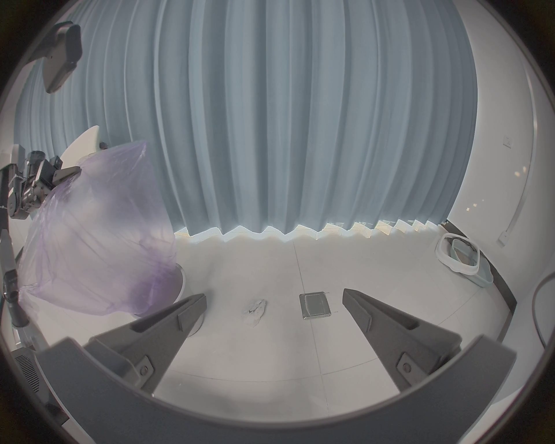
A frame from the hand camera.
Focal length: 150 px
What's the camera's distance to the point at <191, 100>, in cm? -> approx. 51.9 cm
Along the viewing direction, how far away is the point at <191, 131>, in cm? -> approx. 60.2 cm
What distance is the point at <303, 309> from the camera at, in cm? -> approx. 56.4 cm
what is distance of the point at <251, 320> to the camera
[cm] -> approx. 50.0 cm
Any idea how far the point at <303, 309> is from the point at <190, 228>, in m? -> approx. 0.786 m
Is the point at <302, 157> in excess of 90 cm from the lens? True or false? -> false
